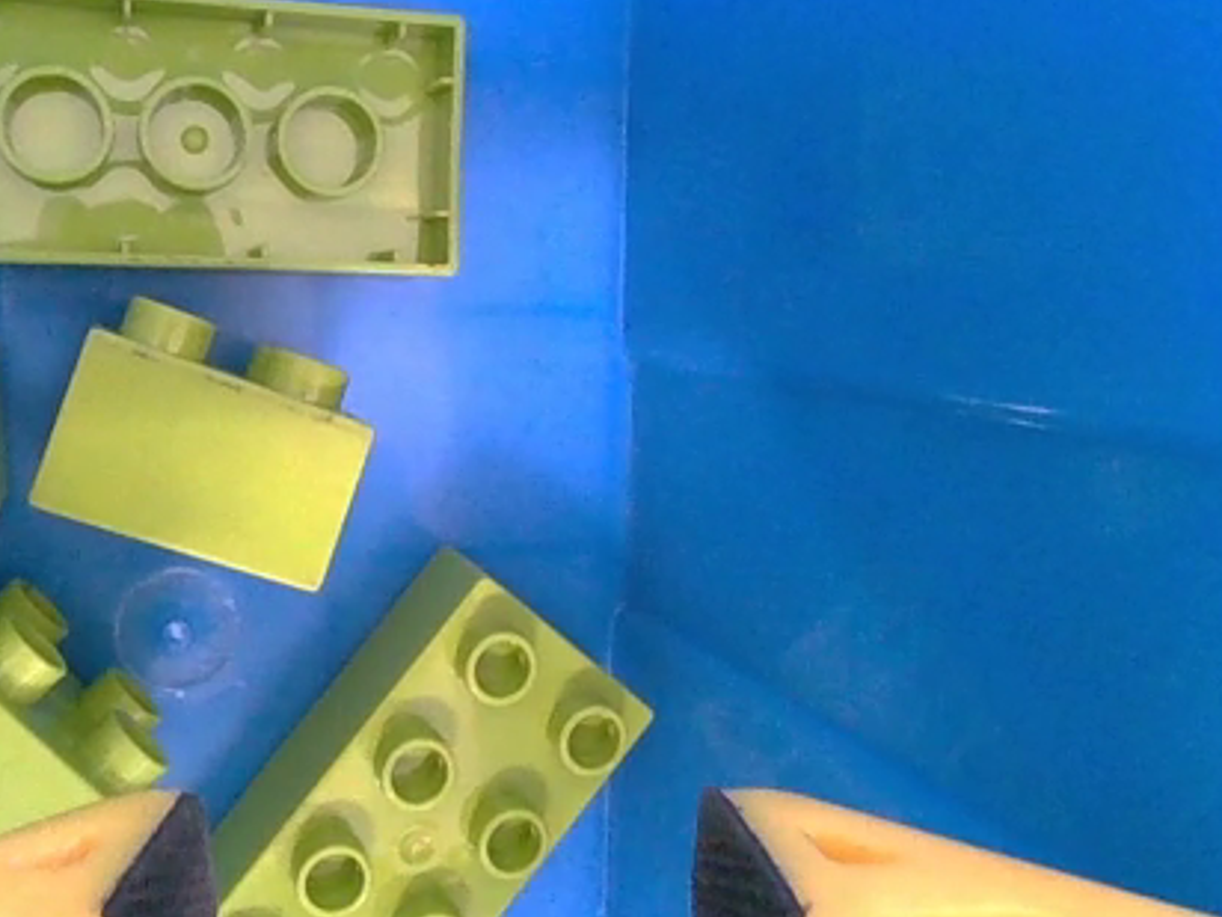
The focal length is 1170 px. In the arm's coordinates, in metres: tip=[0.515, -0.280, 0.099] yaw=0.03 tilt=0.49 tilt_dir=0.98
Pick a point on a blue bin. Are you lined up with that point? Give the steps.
Blue bin: pixel (912, 360)
Spot straight below the gripper: (299, 645)
Offset right in the image ≈ 0.047 m
Offset up in the image ≈ 0.039 m
Image right, in the arm's axes = (cos(yaw), sin(yaw)) = (cos(0.03), sin(0.03)) = (1.000, 0.030)
Image up, in the arm's axes = (-sin(yaw), cos(yaw)) = (-0.030, 1.000)
Move = offset right × image right + offset up × image up = 0.047 × (1.000, 0.030) + 0.039 × (-0.030, 1.000) = (0.046, 0.040) m
New position = tip + move = (0.515, -0.280) + (0.046, 0.040) = (0.561, -0.240) m
Length of the move = √(0.046² + 0.040²) = 0.061 m
Lined up (within 0.02 m)? 0.061 ≥ 0.02, so no
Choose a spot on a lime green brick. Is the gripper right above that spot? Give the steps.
Lime green brick: pixel (437, 776)
Spot straight below the gripper: (299, 645)
Offset right in the image ≈ 0.013 m
Offset up in the image ≈ -0.012 m
Image right, in the arm's axes = (cos(yaw), sin(yaw)) = (cos(0.03), sin(0.03)) = (1.000, 0.030)
Image up, in the arm's axes = (-sin(yaw), cos(yaw)) = (-0.030, 1.000)
Move = offset right × image right + offset up × image up = 0.013 × (1.000, 0.030) + (-0.012) × (-0.030, 1.000) = (0.013, -0.012) m
New position = tip + move = (0.515, -0.280) + (0.013, -0.012) = (0.528, -0.292) m
Length of the move = √(0.013² + (-0.012)²) = 0.018 m
Lined up (within 0.02 m)? 0.018 < 0.02, so yes
